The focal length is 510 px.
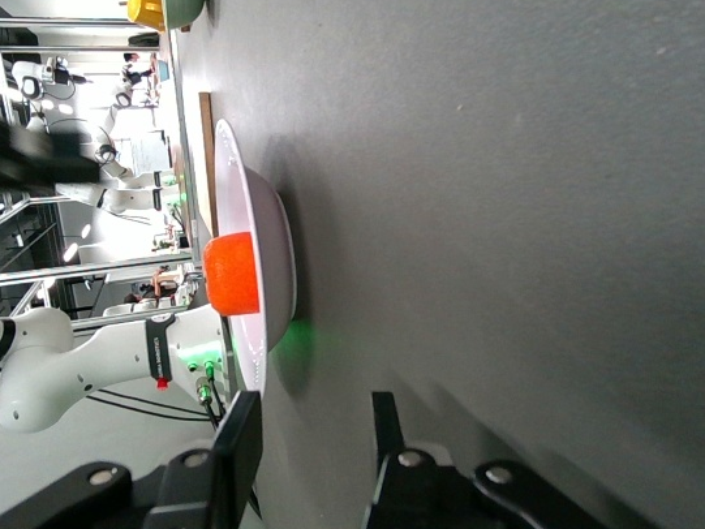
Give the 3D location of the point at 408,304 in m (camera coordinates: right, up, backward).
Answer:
(0.021, -0.015, -0.193)

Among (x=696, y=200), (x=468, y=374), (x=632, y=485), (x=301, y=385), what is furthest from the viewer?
(x=301, y=385)

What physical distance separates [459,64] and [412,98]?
0.03 meters

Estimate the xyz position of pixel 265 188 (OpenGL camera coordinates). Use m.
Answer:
(-0.061, 0.053, -0.347)

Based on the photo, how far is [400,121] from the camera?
0.18 m

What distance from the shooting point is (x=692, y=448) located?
0.09 m

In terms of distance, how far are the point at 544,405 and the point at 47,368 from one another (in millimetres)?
922

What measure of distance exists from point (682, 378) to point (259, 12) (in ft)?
1.19

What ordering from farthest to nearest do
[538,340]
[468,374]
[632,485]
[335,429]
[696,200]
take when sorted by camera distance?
[335,429]
[468,374]
[538,340]
[632,485]
[696,200]

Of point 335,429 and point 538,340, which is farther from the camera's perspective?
point 335,429

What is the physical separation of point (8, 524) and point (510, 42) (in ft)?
0.49

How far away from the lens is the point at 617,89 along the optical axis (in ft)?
0.32

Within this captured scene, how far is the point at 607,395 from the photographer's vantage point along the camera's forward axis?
0.11 meters

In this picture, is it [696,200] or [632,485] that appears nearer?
[696,200]

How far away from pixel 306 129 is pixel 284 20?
7.6 cm

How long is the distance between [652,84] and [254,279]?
12.17 inches

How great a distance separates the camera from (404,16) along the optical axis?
0.544 ft

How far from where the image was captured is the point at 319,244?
291 millimetres

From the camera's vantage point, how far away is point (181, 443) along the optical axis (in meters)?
1.02

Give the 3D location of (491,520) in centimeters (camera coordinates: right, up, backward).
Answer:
(2.9, -5.3, -10.6)

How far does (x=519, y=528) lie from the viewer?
9.9 cm

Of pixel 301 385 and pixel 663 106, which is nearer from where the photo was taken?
pixel 663 106

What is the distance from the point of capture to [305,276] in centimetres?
33.4
